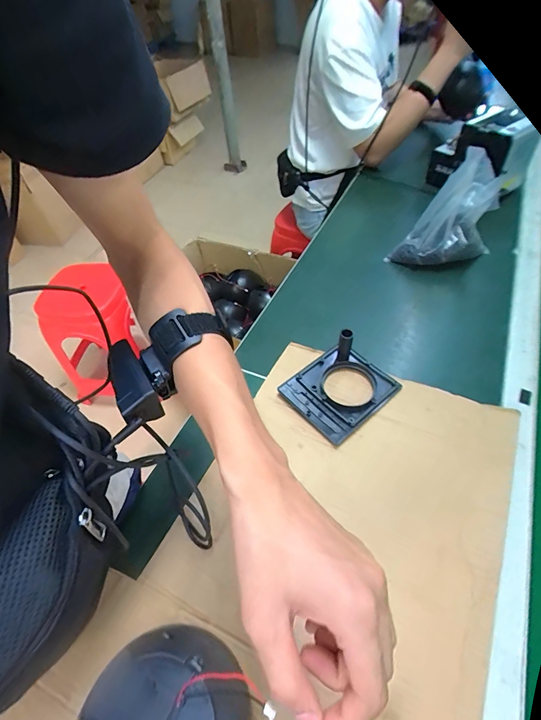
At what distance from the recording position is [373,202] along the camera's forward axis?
3.453 ft

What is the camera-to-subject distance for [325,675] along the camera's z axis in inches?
7.89

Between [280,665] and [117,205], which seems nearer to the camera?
[280,665]

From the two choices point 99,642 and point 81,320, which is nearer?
point 99,642

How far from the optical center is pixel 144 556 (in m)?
0.457

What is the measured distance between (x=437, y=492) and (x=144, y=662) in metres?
0.343

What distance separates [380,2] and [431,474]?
97.5 cm

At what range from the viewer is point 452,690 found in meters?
0.324

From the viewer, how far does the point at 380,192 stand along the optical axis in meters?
1.004

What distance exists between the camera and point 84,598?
12.75 inches

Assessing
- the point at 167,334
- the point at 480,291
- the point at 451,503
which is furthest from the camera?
the point at 480,291

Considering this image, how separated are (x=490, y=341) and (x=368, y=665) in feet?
1.658

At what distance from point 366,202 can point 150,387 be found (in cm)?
101.3

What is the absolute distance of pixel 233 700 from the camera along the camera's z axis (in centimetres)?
27.7

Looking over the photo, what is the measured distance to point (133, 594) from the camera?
0.391 metres

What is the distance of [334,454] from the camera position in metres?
0.473

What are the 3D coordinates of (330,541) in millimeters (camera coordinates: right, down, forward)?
(33, 101, 203)

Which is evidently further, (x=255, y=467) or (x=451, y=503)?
(x=451, y=503)

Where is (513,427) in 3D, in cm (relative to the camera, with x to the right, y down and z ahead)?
(30.6, 8.5, 45.8)

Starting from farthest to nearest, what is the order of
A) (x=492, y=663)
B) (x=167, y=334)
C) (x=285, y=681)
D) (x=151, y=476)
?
(x=151, y=476), (x=492, y=663), (x=167, y=334), (x=285, y=681)

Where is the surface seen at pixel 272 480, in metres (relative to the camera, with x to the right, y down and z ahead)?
(0.001, 0.074, 0.222)

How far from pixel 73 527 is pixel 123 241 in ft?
0.735

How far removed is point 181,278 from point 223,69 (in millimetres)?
2682
